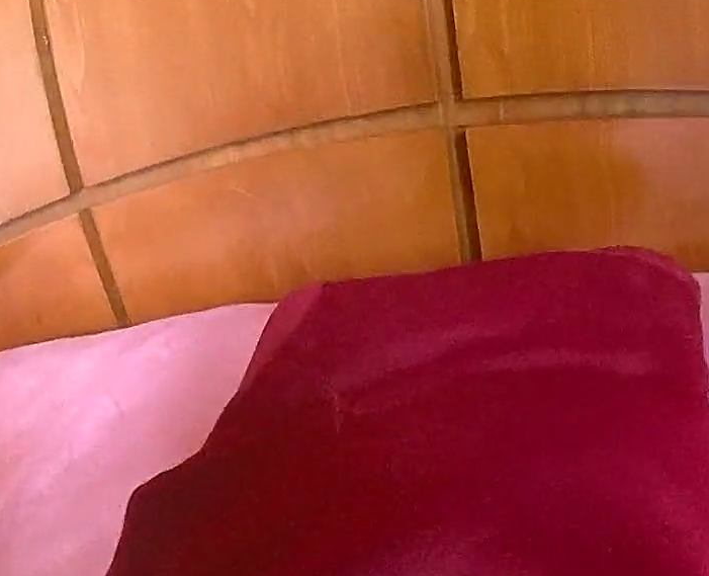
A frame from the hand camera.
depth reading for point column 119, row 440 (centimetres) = 42.4
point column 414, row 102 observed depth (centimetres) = 50.1
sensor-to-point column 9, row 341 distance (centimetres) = 75.4
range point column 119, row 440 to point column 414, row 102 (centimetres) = 34.1
